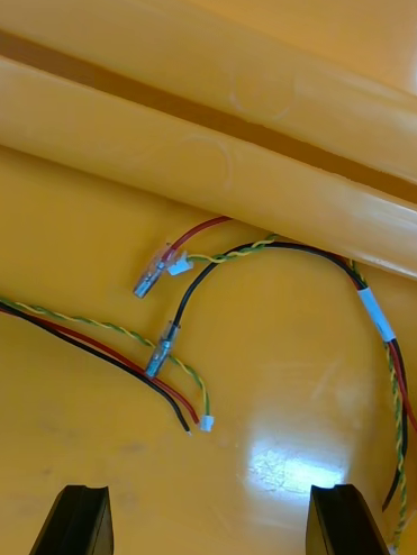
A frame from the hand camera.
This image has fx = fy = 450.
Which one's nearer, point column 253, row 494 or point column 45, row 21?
point column 45, row 21
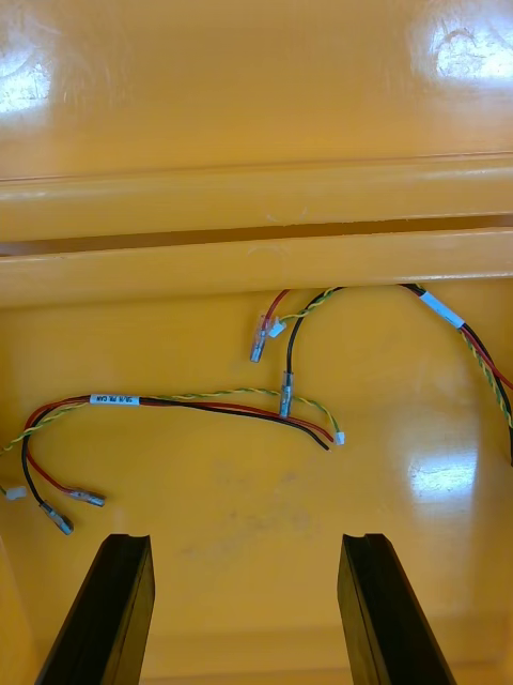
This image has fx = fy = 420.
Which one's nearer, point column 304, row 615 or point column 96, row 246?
point column 96, row 246
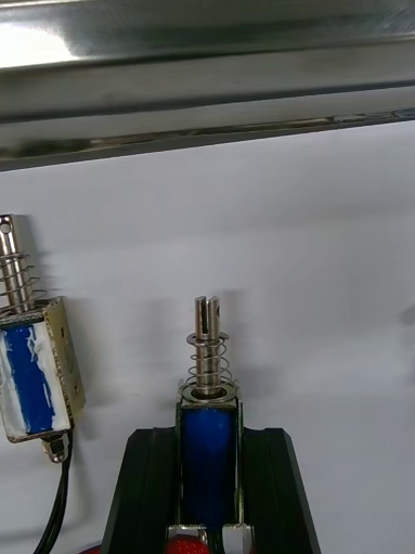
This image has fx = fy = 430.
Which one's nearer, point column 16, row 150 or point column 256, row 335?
point column 16, row 150
